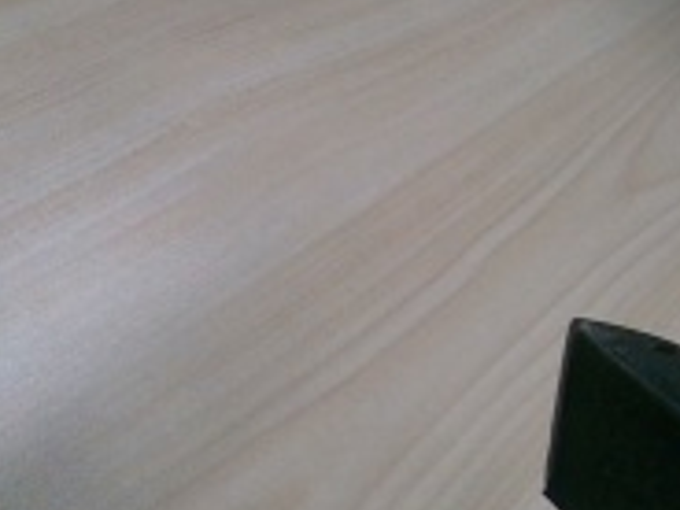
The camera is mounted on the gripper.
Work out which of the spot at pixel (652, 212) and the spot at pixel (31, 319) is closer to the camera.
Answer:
The spot at pixel (31, 319).
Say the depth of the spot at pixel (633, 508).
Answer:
8.8 centimetres.
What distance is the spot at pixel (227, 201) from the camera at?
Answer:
17.3 centimetres.
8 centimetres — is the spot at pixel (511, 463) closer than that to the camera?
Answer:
No.
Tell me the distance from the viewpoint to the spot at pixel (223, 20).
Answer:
20.0 centimetres.
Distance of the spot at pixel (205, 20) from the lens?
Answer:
19.7 centimetres.
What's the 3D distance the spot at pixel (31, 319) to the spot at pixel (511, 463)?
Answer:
10.3 centimetres.
